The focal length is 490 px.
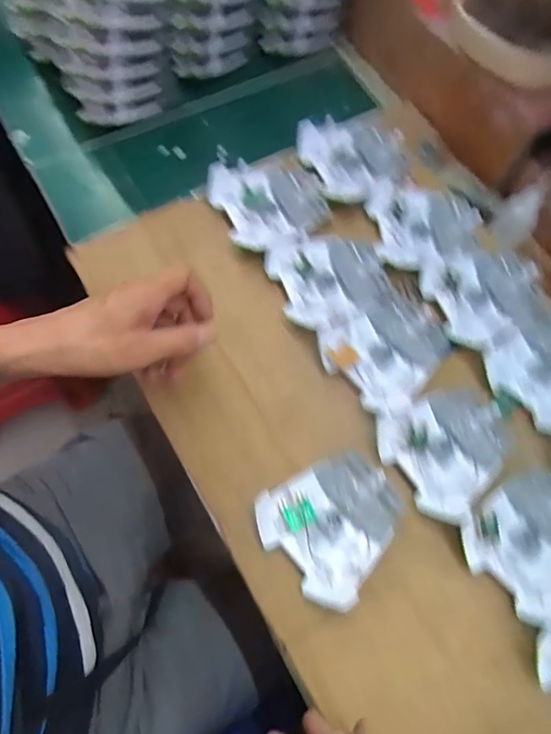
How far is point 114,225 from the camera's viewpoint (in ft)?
1.69

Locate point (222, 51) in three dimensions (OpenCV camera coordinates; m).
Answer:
(-0.061, -0.351, 0.582)

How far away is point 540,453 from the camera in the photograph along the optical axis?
0.42 m

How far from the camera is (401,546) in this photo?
0.39 metres

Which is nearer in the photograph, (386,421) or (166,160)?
(386,421)

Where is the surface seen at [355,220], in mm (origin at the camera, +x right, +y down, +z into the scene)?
(82, -146, 523)

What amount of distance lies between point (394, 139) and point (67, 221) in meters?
0.37

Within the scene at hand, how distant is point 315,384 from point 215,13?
16.17 inches

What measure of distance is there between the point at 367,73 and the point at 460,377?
41.1 cm

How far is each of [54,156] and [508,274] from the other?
499mm

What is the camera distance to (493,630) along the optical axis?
379mm

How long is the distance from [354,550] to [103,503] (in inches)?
11.70

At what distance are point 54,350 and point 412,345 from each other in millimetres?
309

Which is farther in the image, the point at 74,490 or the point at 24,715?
the point at 74,490

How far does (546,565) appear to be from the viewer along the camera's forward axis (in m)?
0.39

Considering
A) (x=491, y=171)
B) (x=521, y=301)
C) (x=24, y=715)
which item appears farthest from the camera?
(x=491, y=171)

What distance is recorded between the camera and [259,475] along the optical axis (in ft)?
1.32

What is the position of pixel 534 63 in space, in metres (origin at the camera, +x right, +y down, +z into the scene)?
(0.241, -0.278, 0.489)

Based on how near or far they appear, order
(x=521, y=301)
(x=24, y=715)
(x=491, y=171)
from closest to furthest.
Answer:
(x=24, y=715)
(x=521, y=301)
(x=491, y=171)

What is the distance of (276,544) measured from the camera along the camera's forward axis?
1.240 feet

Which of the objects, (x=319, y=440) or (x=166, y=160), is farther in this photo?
(x=166, y=160)

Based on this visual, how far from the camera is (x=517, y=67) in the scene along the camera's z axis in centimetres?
49.4

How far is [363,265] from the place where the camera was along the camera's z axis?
1.617 feet
